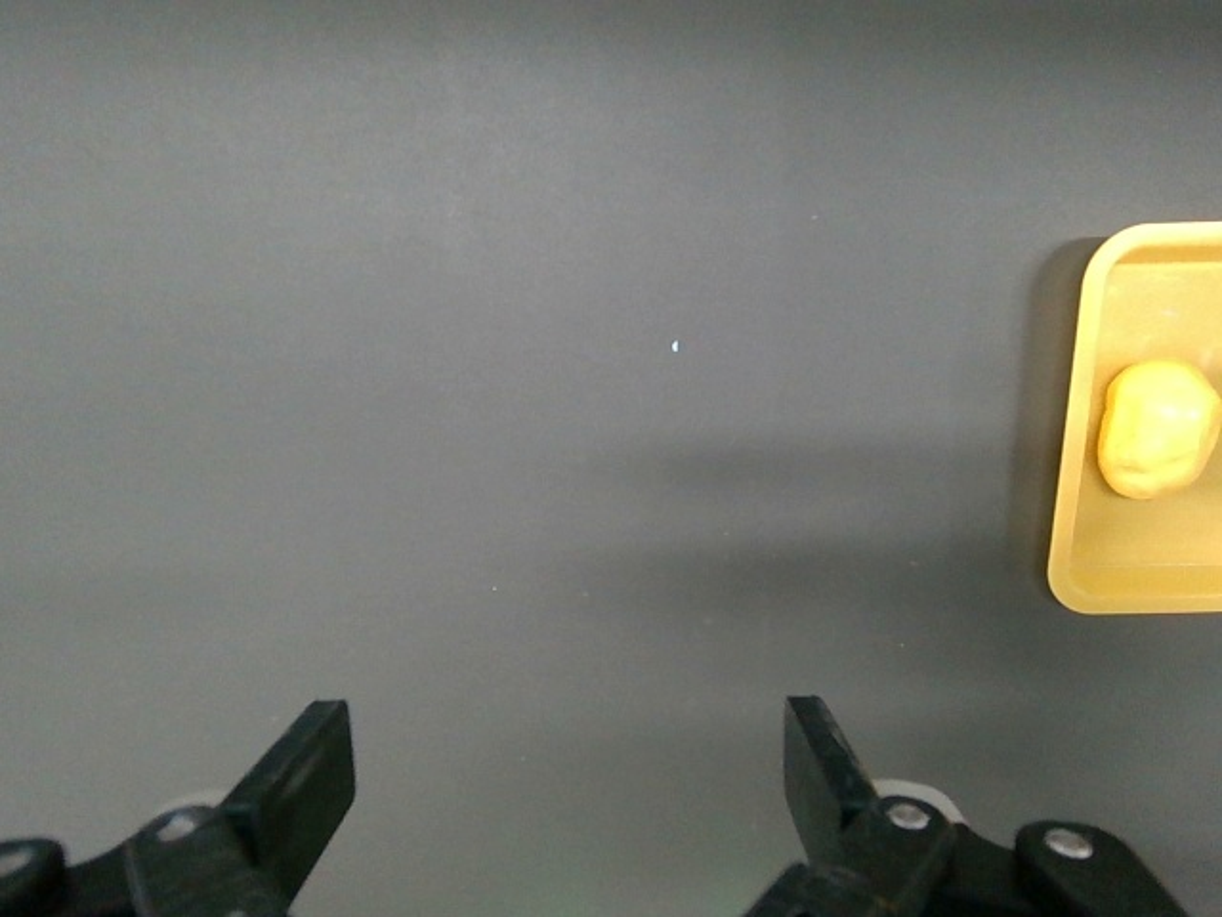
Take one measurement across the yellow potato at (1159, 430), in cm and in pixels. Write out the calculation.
Physical size ≈ 8.6 cm
Edge pixels: (1159, 362), (1159, 493)
Apparent size = 493 − 362 = 131 px
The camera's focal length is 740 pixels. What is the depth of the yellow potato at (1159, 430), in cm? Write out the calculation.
Distance = focal length × physical size / apparent size = 740 × 8.6 / 131 = 48.6 cm
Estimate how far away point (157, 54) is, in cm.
46.4
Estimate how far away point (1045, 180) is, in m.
0.48
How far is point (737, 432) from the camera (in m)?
0.52
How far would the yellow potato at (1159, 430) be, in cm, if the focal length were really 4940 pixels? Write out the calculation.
Distance = focal length × physical size / apparent size = 4940 × 8.6 / 131 = 324.3 cm
